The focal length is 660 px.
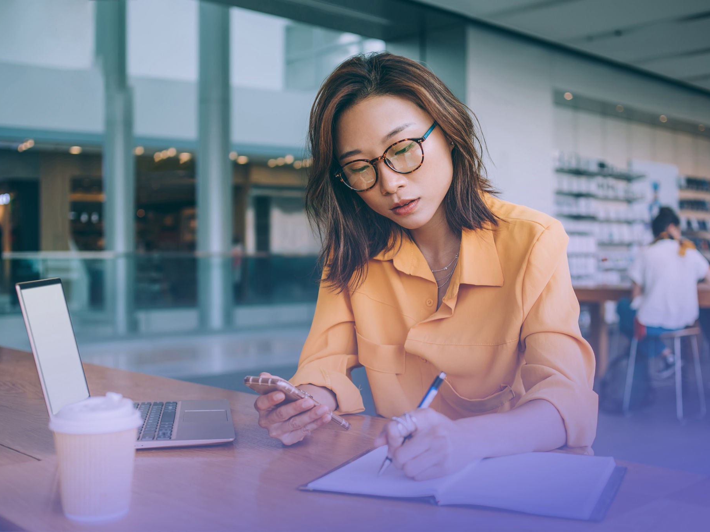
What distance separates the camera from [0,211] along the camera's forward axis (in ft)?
22.6

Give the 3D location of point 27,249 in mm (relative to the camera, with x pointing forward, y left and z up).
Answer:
(7077, 3506, 175)

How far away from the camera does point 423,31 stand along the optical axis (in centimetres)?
618

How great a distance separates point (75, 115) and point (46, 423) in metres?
7.41

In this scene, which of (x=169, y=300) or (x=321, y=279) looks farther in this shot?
(x=169, y=300)

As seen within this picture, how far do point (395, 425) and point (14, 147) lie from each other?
25.2ft

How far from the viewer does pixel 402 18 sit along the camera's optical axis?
5.86 meters

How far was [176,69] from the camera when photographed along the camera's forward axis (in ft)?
27.4

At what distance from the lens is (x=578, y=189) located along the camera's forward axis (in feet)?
26.5

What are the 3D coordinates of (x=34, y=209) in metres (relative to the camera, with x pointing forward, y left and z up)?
(7.60, 3.67, 0.64)

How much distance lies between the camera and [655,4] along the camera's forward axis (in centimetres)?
569

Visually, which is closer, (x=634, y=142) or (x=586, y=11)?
(x=586, y=11)

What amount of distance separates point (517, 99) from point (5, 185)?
5447 mm

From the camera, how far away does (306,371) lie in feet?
3.87

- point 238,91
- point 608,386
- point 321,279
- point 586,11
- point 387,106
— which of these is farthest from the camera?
point 238,91

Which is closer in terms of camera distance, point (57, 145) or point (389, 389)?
point (389, 389)

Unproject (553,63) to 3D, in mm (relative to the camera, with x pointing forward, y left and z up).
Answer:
(6868, -2053, 2095)

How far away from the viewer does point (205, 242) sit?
795cm

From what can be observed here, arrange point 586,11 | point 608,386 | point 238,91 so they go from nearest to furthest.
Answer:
point 608,386
point 586,11
point 238,91

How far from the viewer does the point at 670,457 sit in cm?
324

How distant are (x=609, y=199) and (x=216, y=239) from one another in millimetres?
5103

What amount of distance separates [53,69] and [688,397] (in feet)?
22.2

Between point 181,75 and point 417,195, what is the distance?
805 centimetres
